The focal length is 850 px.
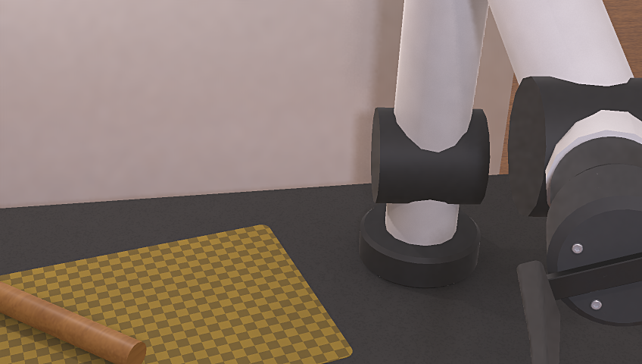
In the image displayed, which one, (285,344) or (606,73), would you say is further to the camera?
(285,344)

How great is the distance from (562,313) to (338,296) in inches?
8.16

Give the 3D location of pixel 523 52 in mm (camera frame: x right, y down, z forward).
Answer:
(132, -84, 554)

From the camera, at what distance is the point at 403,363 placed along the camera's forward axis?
2.344 feet

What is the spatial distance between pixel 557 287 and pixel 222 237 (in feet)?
1.703

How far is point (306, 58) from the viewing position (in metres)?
1.103

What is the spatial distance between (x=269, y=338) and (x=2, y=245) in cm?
30.9

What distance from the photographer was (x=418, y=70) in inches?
28.27

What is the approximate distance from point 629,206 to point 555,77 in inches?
6.58

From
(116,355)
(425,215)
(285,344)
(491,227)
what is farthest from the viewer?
(491,227)

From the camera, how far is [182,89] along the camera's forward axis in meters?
1.092

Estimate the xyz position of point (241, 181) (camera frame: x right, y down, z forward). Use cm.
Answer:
(-11.1, -0.1, 117.3)

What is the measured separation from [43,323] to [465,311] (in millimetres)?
373

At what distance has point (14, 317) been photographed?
739 millimetres

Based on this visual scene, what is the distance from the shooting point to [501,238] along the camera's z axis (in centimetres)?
89.0

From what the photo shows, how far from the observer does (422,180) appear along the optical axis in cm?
76.3

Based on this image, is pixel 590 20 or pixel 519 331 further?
pixel 519 331

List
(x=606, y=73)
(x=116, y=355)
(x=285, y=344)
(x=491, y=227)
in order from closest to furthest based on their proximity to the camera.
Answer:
(x=606, y=73) → (x=116, y=355) → (x=285, y=344) → (x=491, y=227)

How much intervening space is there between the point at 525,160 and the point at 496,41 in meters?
0.627

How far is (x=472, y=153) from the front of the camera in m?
0.759

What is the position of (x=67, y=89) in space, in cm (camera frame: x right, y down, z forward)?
(-31.8, -11.6, 106.5)

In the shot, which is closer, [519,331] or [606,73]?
[606,73]

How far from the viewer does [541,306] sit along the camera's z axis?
1.215 ft
